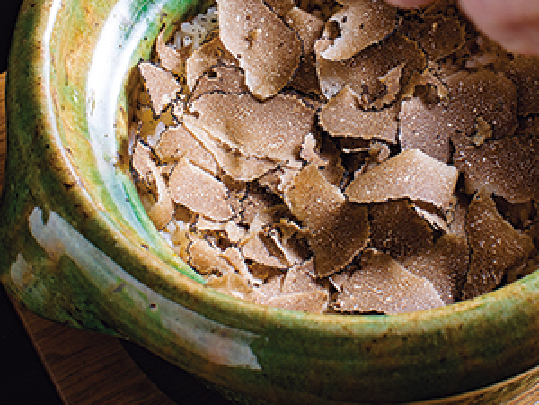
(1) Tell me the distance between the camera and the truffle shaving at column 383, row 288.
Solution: 0.414m
